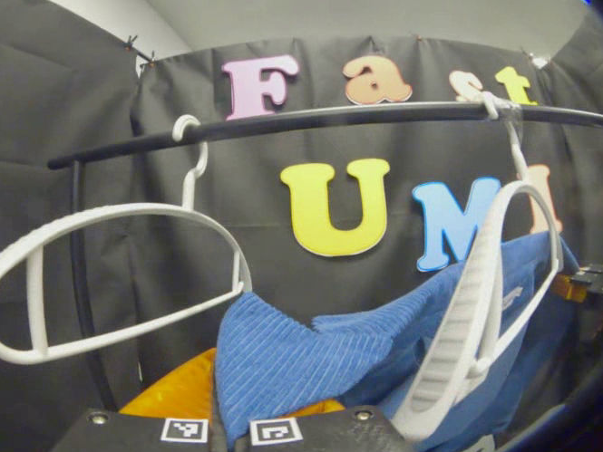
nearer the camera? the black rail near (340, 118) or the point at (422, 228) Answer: The black rail near (340, 118)
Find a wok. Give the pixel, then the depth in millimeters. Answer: Not in the image
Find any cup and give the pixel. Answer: Not in this picture
